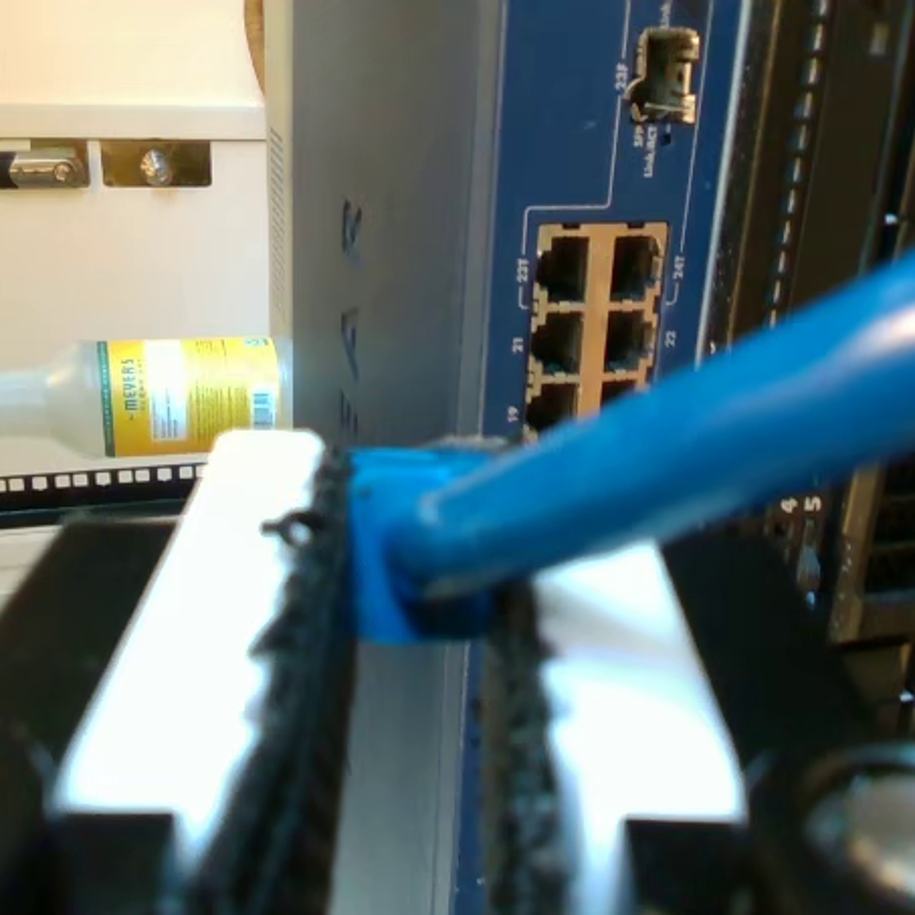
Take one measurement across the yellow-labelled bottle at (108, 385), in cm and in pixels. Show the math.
Physical size ≈ 6.2 cm
Opposite edges: (108, 342), (110, 455)
Size in the image = √((110 - 108)² + (455 - 342)²) = 113 px
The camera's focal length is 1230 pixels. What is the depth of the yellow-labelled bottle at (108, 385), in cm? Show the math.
Distance = focal length · physical size / size in the image = 1230 · 6.2 / 113 = 67.5 cm
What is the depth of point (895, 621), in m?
0.257
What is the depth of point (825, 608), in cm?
25.4
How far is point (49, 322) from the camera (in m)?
2.450
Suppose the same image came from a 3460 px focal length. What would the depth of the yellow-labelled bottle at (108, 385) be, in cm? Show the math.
Distance = focal length · physical size / size in the image = 3460 · 6.2 / 113 = 189.8 cm
